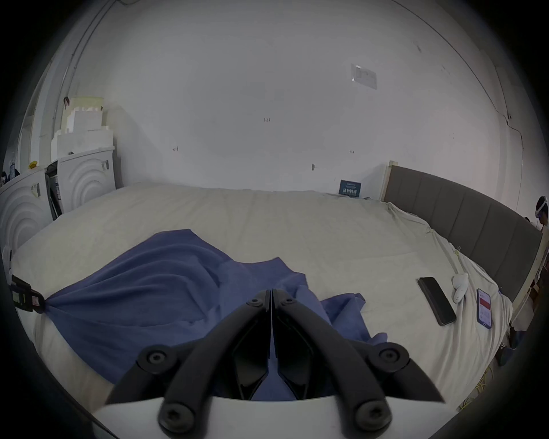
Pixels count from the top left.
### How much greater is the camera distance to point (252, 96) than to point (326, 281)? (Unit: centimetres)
52.5 cm

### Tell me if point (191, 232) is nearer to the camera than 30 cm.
no

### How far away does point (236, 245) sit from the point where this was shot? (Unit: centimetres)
41.6 cm

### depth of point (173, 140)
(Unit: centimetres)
92.7 cm

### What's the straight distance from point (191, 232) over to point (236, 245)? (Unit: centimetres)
13.9 cm

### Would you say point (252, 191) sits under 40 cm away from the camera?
no

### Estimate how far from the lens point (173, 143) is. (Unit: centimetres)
93.5 cm

